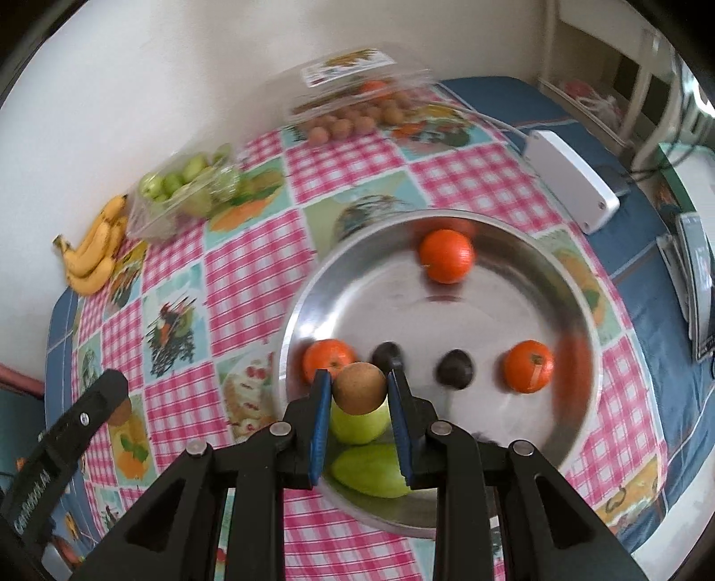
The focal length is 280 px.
**Question:** Work out how far the surface at (196, 194) is from the camera's viewpoint. No need to be exact.
**Answer:** ~258 millimetres

**Question:** Checking: how far is the surface at (376, 388) from my camera right now? No need to be exact.
**Answer:** ~115 millimetres

**Question:** Which of these two is further from the camera: the surface at (539, 387), the surface at (355, 389)?
**Answer:** the surface at (539, 387)

**Question:** Could you estimate how far the surface at (351, 263) is from the camera? No need to be exact.
**Answer:** ~210 millimetres

